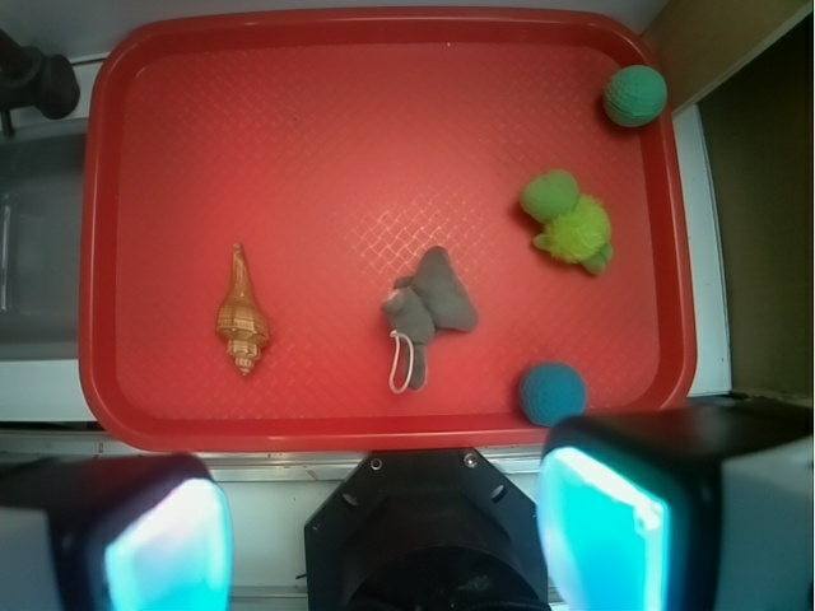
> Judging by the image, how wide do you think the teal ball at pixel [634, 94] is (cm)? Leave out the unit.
4.3
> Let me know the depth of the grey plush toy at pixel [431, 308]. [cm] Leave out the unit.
26.1
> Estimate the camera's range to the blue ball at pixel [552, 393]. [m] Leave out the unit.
0.261
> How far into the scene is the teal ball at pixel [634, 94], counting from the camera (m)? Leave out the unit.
0.279
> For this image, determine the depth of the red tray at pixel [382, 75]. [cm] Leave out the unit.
30.3
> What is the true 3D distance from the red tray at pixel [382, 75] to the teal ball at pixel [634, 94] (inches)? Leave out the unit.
7.1
